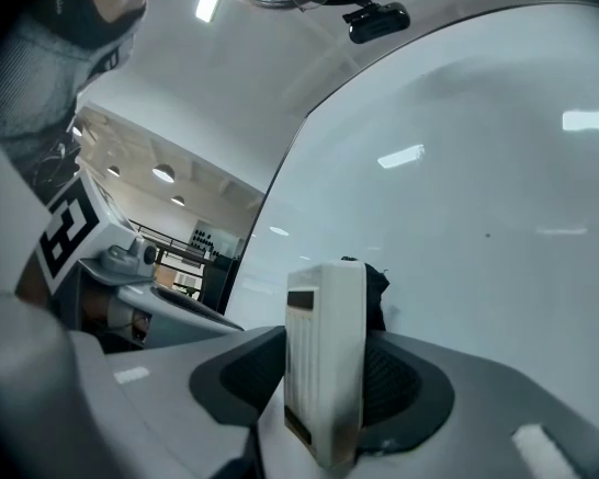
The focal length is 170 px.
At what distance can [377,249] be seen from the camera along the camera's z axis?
14.8 centimetres

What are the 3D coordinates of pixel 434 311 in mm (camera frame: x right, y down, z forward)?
(97, 52, 90)

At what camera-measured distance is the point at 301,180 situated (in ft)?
1.12

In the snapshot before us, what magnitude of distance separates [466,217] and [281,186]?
1.292 feet

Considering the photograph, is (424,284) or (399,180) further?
(399,180)

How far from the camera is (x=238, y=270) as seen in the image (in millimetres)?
449

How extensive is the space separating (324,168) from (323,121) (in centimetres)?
21.6

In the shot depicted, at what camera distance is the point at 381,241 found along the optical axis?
0.485ft

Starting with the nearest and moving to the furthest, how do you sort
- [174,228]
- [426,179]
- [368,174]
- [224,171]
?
[426,179] < [368,174] < [224,171] < [174,228]

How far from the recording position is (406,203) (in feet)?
0.45

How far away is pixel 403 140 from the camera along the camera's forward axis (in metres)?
0.16

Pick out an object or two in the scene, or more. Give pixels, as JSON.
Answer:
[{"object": "eraser", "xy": [325, 342]}]

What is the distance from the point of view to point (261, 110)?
7.683 feet

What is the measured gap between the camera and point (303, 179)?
13.24 inches

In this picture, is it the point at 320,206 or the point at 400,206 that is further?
the point at 320,206

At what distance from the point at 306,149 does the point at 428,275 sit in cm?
39.5

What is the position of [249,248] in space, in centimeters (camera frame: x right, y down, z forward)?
(-13.4, 2.3, 43.9)

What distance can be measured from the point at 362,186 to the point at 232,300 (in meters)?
0.42
